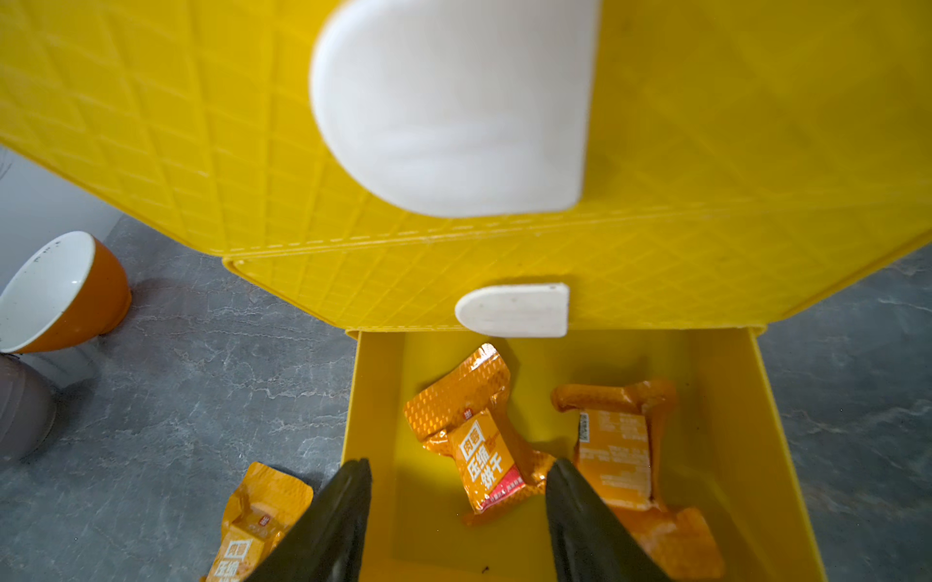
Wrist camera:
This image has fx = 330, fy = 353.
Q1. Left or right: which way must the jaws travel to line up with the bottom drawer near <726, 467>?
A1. right

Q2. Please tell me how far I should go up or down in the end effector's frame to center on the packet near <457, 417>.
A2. 2.7 in down

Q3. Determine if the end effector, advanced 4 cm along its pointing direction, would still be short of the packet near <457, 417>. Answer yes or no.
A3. yes

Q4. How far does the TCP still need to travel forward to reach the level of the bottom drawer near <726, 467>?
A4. 1.6 in

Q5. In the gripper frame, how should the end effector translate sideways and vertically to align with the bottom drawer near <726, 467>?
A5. 5.0 in to the right / 2.0 in down

